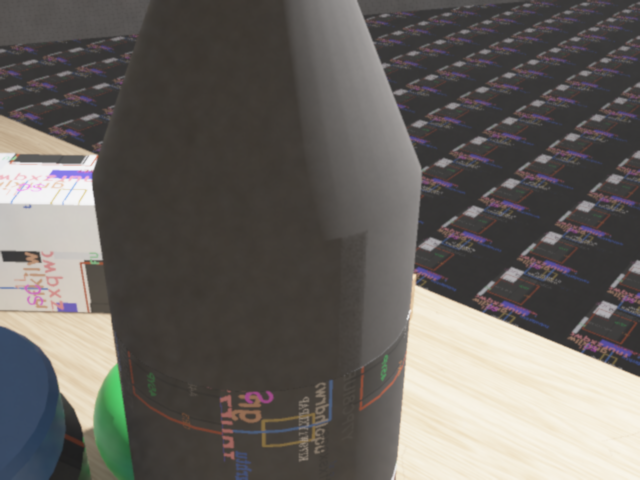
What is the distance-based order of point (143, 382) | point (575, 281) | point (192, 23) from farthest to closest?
point (575, 281) → point (143, 382) → point (192, 23)

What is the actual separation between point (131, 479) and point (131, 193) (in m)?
0.184

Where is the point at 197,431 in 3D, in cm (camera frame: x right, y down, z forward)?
(-2.8, 4.3, 17.8)

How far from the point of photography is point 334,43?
0.153 m

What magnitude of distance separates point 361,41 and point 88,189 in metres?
0.300

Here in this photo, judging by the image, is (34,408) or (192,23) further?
(34,408)

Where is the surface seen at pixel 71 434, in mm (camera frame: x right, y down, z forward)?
(-63, 49, 199)

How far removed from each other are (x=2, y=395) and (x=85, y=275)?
0.258 m

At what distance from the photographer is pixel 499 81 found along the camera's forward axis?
8.817 ft

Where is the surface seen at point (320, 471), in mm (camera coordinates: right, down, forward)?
(0, 55, 186)

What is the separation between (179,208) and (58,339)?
0.305 m

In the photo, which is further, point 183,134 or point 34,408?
point 34,408

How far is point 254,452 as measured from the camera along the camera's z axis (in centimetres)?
17.8

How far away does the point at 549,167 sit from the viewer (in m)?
2.087

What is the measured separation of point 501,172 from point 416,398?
1.737 metres

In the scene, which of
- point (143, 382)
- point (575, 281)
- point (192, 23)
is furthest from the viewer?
point (575, 281)

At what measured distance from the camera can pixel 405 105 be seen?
8.118ft

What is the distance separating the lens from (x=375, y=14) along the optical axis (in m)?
3.444

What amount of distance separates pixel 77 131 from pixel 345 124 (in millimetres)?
2233

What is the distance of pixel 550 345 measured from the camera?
0.430m

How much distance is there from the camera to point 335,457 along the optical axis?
186mm

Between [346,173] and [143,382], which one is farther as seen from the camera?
[143,382]

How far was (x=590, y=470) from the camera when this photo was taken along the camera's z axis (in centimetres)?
35.2
